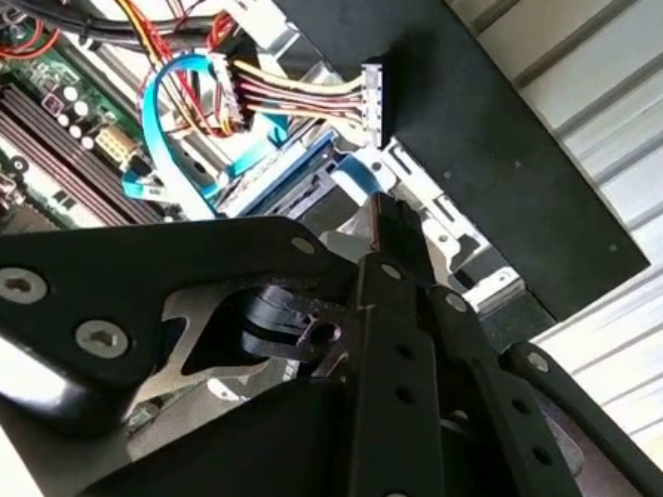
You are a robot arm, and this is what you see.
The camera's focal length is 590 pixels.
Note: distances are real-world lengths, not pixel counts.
Prompt: How far would I have to move to get from pixel <343, 122> to pixel <272, 254> in a straight line?
Response: around 3.3 inches

Prompt: How far would I have to move to get from pixel <371, 21> to pixel <427, 481> in a straight line?
Response: around 5.2 inches

Prompt: How far would I have to move to get from pixel <141, 186> to pixel <51, 472> in a straight line?
Response: around 10.7 inches

Prompt: i need the depth for pixel <141, 186>
Response: around 12.9 inches

Prompt: Which is nearest the camera out of pixel <272, 254> and pixel <85, 76>?
Response: pixel <272, 254>

Prompt: depth of pixel <371, 21>
Response: around 6.5 inches

